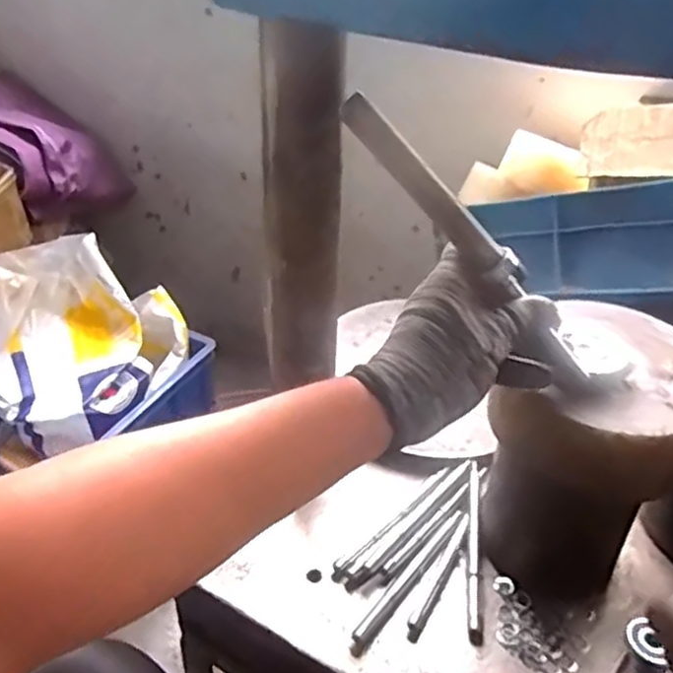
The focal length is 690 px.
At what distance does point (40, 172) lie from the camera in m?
1.173

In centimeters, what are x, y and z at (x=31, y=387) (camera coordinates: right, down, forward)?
(-47.2, 8.0, 102.9)

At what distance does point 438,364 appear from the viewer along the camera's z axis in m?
0.434

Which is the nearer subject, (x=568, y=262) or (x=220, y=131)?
(x=568, y=262)

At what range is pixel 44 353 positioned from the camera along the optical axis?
1079mm

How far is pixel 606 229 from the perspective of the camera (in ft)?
2.571

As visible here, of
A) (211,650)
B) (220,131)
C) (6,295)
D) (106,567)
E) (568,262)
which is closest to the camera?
(106,567)

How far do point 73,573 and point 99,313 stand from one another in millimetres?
868

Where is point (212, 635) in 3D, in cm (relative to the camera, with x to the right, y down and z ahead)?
(-12.5, 29.3, 70.2)

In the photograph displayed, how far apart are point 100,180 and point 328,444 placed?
118.2 cm

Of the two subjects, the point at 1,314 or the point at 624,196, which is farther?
the point at 1,314

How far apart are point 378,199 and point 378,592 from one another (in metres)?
0.807

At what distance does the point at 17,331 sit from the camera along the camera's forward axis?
1.069 m

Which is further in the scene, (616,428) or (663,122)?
(663,122)

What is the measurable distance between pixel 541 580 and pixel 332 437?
32.3 centimetres

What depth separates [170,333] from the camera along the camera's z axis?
109.1 centimetres

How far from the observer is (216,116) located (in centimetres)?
131.8

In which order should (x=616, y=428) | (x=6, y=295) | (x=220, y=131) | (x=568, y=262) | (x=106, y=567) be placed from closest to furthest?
(x=106, y=567) → (x=616, y=428) → (x=568, y=262) → (x=6, y=295) → (x=220, y=131)

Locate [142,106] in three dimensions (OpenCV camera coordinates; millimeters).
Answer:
(-392, -464, 1332)

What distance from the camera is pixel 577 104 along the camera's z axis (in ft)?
3.283

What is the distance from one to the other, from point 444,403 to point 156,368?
0.739 m

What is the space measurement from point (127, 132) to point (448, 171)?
68.0 centimetres

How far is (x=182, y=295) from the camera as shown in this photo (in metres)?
1.544
